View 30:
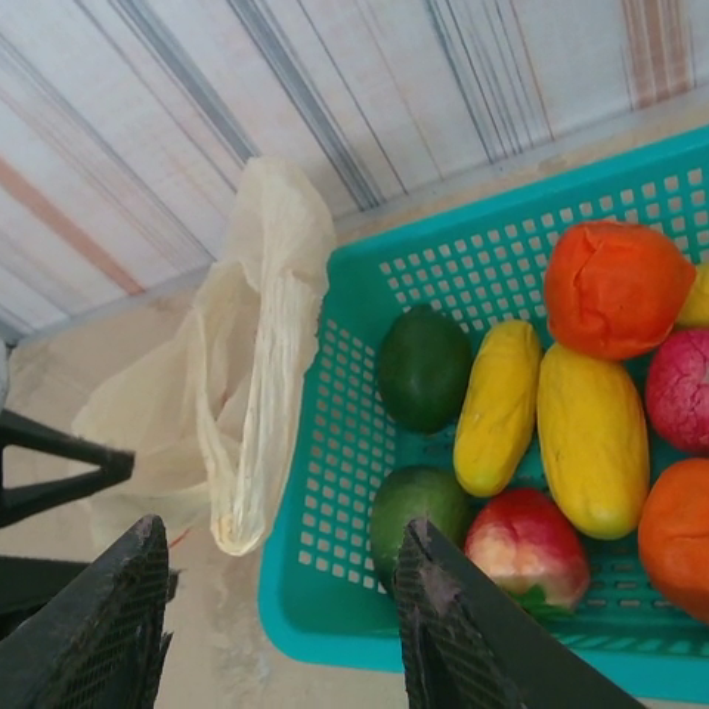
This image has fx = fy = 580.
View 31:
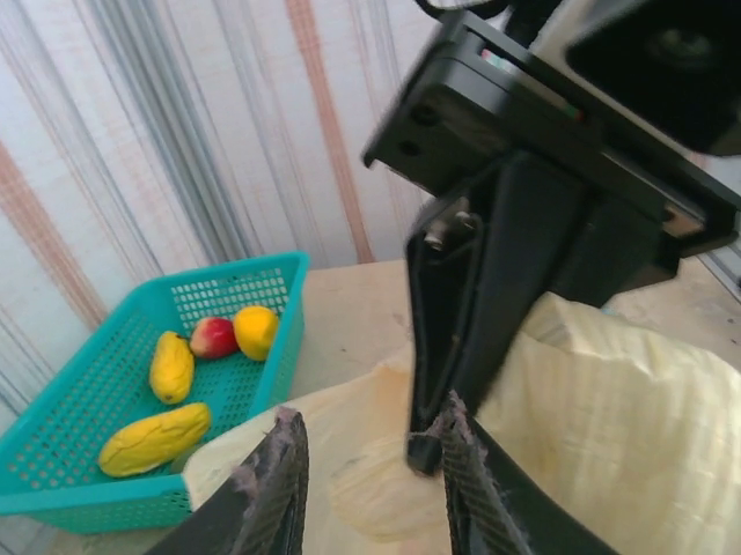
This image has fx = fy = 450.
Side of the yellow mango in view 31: left.
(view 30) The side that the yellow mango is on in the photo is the right.
